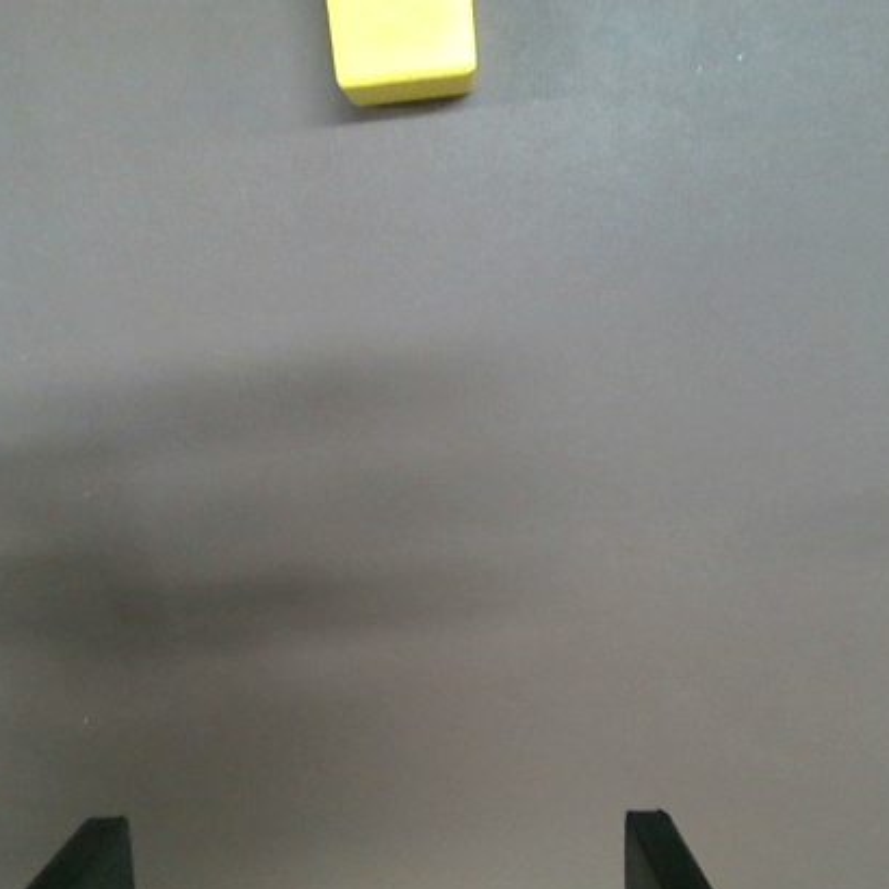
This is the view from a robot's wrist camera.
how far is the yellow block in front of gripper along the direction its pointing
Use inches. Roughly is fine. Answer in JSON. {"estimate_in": 6}
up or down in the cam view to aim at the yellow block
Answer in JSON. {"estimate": "up"}
